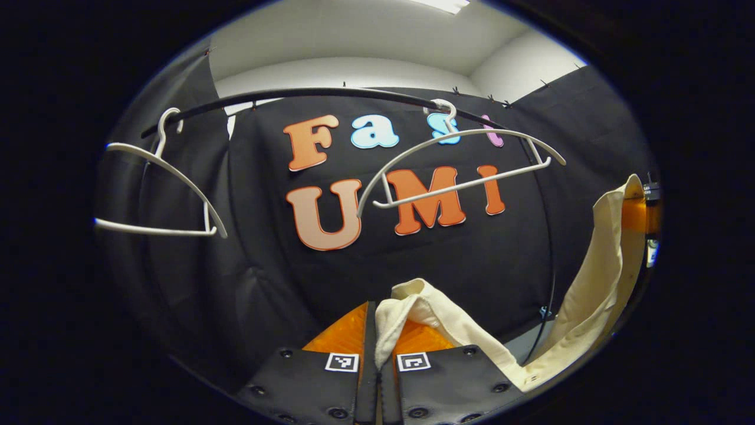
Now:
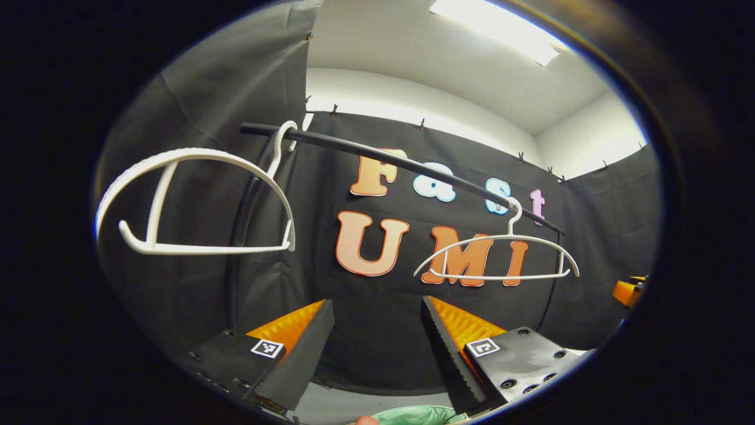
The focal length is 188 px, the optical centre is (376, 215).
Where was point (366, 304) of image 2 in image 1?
[355, 279]
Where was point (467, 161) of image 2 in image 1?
[400, 105]
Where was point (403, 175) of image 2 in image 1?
[338, 136]
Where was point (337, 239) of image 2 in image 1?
[294, 222]
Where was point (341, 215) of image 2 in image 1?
[289, 196]
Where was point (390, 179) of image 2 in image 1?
[326, 144]
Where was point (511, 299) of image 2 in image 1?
[503, 228]
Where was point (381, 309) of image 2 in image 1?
[373, 278]
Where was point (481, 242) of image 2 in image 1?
[443, 175]
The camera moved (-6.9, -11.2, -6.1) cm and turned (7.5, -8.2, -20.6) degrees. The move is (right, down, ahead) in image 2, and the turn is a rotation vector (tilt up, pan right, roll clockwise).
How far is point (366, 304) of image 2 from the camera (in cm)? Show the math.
In image 1: (355, 279)
Lens distortion: too large to triangulate
Depth ≈ 90.2 cm
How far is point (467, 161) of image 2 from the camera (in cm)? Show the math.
In image 1: (400, 105)
Lens distortion: too large to triangulate
Depth ≈ 104.6 cm
